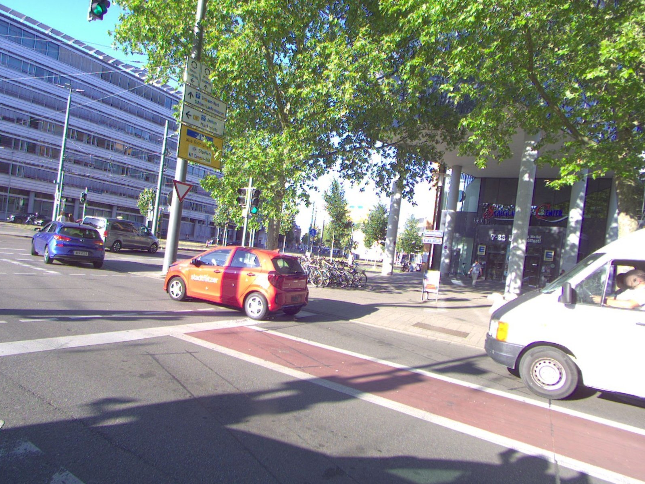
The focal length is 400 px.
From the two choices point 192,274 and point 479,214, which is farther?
point 479,214

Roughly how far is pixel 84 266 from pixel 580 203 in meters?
30.1

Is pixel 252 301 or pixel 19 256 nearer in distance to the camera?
pixel 252 301

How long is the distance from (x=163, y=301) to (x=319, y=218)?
44301 mm

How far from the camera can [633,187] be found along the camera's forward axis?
1204 centimetres

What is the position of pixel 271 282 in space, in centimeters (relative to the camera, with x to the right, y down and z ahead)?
(-106, 82, 825)

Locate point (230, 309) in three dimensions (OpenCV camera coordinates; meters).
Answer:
(-2.17, 1.54, 9.26)

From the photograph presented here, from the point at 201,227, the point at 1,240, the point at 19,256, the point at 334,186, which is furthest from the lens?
the point at 201,227

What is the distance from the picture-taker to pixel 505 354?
230 inches

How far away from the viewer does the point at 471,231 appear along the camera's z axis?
39.4m

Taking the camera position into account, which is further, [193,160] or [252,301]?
[193,160]

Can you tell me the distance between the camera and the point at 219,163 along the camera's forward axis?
51.5 feet

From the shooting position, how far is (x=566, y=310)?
5.58 m

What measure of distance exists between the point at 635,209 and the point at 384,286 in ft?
38.4

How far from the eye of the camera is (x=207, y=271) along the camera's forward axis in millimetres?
9039

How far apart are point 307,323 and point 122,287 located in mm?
5316

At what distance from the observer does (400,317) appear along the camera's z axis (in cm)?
1078

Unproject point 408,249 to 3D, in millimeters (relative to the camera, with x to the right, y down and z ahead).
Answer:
(11538, 992, 54032)

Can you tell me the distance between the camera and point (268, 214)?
50.4ft

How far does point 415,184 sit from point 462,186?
77.0 ft

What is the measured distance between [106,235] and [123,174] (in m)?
48.0

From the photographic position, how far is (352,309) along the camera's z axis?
37.0 ft

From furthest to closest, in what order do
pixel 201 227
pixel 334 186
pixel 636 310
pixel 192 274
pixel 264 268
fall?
pixel 201 227, pixel 334 186, pixel 192 274, pixel 264 268, pixel 636 310
